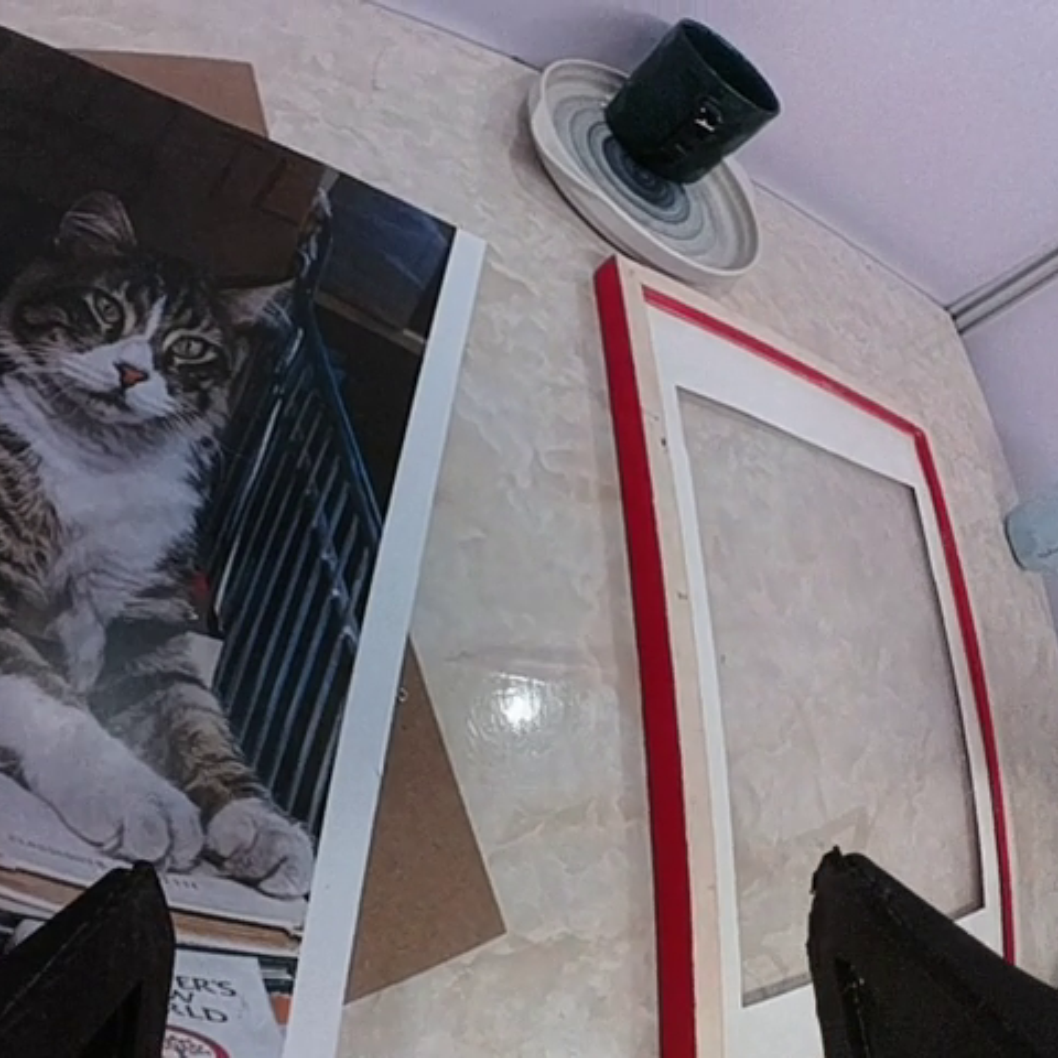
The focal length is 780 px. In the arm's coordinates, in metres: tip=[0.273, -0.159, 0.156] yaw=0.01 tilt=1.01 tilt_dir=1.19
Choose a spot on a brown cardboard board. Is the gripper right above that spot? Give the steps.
Brown cardboard board: pixel (426, 902)
Going straight down, the gripper lands at: (232, 886)
Error right in the picture ≈ 0.064 m
Error up in the picture ≈ -0.004 m
Picture right, in the arm's axes = (cos(yaw), sin(yaw)) = (cos(0.01), sin(0.01)) = (1.000, 0.010)
Picture up, in the arm's axes = (-sin(yaw), cos(yaw)) = (-0.010, 1.000)
Move = error right * picture right + error up * picture up = 0.064 * (1.000, 0.010) + (-0.004) * (-0.010, 1.000) = (0.064, -0.003) m
Goal = tip + move = (0.273, -0.159) + (0.064, -0.003) = (0.337, -0.162) m
Distance to move = sqrt(0.064^2 + (-0.003)^2) = 0.064 m
Lined up (within 0.02 m)? 0.064 >= 0.02, so no
